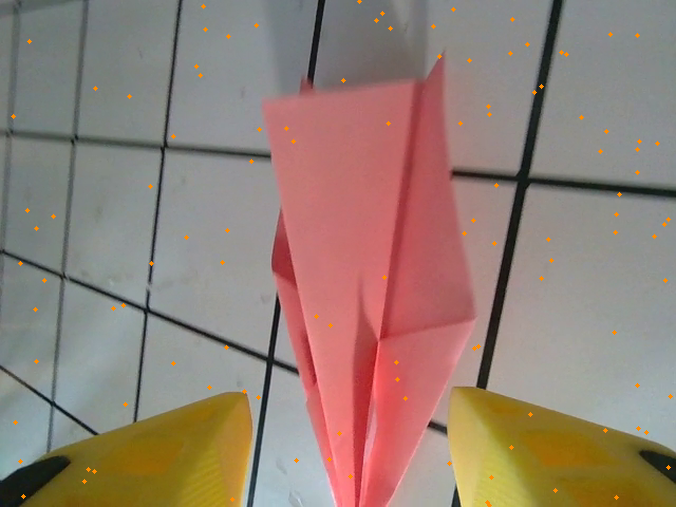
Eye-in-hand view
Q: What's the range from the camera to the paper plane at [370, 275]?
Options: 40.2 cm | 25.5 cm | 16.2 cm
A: 16.2 cm
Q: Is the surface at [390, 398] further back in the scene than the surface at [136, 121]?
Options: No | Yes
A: No
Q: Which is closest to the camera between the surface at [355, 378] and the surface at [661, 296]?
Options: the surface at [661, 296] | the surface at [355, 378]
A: the surface at [661, 296]
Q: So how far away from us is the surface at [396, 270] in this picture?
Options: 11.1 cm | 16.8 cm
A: 16.8 cm
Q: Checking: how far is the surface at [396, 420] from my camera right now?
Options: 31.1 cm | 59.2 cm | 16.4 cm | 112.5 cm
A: 16.4 cm
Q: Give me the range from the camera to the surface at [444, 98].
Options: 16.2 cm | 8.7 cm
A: 16.2 cm
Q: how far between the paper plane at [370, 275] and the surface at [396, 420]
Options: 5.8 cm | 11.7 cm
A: 5.8 cm
